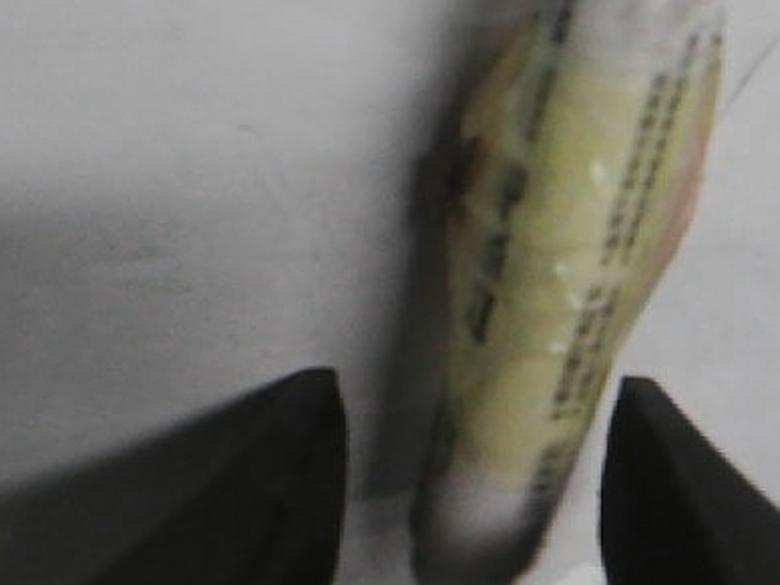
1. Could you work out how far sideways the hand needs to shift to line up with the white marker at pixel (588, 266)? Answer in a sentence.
To be in line with the white marker at pixel (588, 266), the fingertips should slide 10 millimeters to the right.
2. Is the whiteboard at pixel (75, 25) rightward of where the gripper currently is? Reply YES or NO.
NO.
